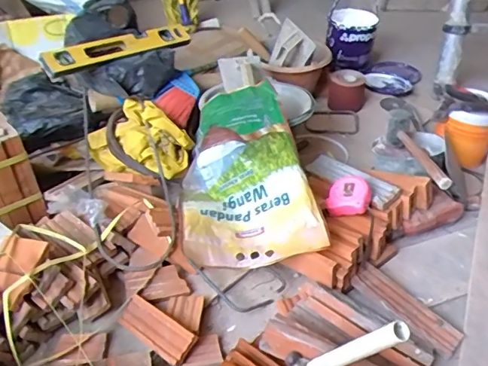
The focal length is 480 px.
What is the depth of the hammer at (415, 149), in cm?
114.9
